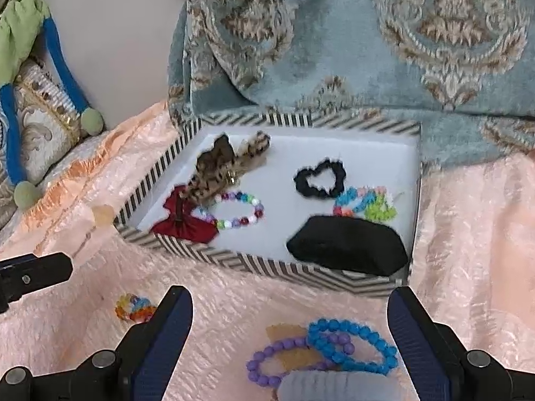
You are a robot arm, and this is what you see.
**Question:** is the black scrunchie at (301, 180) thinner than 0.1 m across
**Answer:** Yes

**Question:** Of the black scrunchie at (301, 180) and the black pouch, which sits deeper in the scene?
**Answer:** The black scrunchie

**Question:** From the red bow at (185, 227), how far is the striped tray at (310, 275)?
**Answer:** Approx. 0.160 m

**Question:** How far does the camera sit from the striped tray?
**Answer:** Approx. 0.274 m

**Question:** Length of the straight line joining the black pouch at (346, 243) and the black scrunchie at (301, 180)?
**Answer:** Approx. 0.124 m

